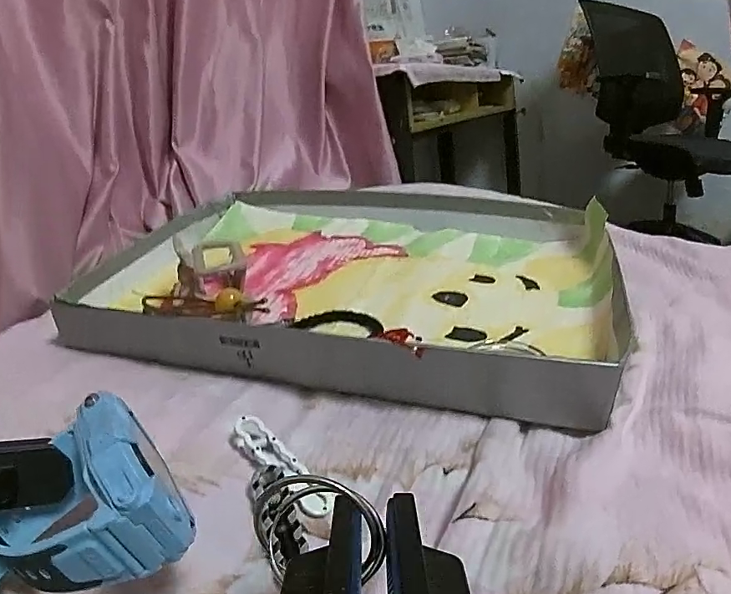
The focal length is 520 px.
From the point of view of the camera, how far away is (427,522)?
16.9 centimetres

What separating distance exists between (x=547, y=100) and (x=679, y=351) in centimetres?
194.1

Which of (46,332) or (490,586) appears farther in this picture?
(46,332)

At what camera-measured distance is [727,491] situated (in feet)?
0.525

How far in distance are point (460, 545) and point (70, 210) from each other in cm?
60.3

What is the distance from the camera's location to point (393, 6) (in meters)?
1.795

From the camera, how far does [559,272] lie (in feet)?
1.171

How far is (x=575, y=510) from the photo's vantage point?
0.519ft

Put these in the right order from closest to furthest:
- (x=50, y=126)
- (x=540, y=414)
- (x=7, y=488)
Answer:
1. (x=7, y=488)
2. (x=540, y=414)
3. (x=50, y=126)

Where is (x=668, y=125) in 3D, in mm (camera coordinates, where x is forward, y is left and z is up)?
(1664, -1153, 708)

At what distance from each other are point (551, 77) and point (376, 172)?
4.125 feet

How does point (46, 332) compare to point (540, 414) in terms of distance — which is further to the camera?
point (46, 332)

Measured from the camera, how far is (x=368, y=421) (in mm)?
227

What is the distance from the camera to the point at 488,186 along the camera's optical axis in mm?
2153

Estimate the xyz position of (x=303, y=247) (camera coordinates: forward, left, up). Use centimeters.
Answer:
(42.5, 5.1, 4.1)

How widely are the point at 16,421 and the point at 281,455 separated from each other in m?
0.149

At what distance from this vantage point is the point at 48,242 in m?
0.509

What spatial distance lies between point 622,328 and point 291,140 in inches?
36.02

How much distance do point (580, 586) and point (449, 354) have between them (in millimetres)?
110

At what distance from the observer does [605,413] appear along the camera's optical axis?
0.203 m

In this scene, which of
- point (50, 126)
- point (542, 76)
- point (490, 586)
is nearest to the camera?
point (490, 586)

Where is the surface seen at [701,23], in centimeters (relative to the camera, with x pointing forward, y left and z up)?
(146.1, -126.4, 111.9)

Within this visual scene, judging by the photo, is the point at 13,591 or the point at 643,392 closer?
the point at 13,591
